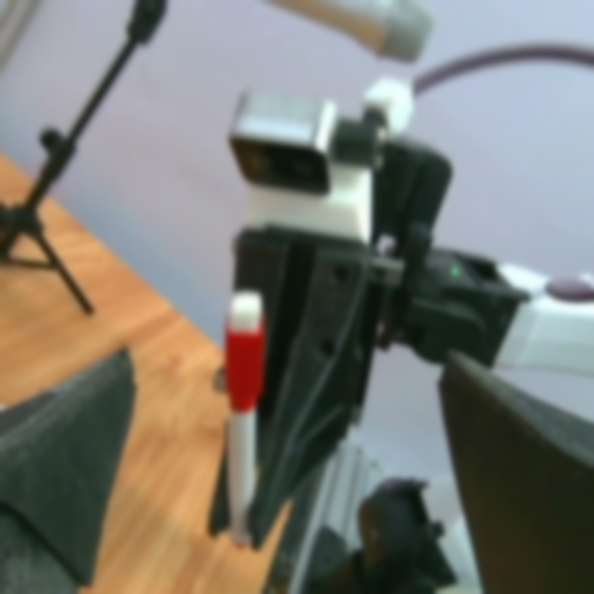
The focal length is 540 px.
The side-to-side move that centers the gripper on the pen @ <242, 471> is 1.7cm left.
